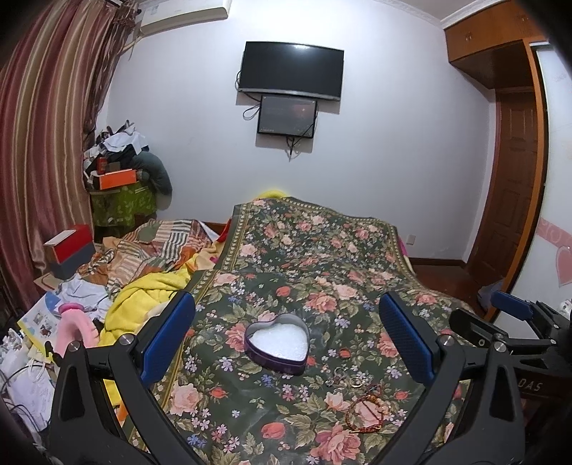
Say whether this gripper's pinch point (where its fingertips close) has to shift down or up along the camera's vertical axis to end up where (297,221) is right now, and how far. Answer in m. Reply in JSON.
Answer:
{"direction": "up", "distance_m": 0.073}

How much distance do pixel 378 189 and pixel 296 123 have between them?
0.82m

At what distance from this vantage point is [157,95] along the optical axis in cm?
132.1

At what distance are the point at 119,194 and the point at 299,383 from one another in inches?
60.61

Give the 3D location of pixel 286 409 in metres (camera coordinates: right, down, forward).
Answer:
(0.000, 0.222, 0.207)

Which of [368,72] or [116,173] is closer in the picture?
[116,173]

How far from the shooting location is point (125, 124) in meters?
1.23

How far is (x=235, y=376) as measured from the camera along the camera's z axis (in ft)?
0.80

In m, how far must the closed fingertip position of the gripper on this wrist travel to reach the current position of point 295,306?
0.28

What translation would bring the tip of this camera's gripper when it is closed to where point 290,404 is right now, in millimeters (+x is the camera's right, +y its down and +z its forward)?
(5, 186, 86)

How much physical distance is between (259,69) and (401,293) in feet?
5.19

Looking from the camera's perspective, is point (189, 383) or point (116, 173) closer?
point (189, 383)

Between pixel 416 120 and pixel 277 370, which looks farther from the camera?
pixel 416 120

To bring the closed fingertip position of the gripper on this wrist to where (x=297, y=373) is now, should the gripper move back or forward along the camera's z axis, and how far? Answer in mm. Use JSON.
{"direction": "forward", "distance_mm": 135}

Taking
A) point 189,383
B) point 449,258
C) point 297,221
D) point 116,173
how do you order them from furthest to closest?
point 449,258, point 116,173, point 297,221, point 189,383

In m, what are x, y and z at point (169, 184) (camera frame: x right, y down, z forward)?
(-0.933, -0.364, 1.544)

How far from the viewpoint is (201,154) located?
60.08 inches

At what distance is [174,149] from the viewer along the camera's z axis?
1.50m

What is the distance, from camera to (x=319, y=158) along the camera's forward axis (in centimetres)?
155.1

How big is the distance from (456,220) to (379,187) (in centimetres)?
100.2

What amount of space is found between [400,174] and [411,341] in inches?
71.74

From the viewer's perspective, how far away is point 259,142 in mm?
1509

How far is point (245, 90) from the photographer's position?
130.8 centimetres

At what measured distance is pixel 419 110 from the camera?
1.38 metres

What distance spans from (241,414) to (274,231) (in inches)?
25.60

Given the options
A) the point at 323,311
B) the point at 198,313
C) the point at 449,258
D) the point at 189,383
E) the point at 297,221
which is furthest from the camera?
the point at 449,258

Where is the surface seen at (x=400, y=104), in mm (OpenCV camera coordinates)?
(909, -1005, 1373)
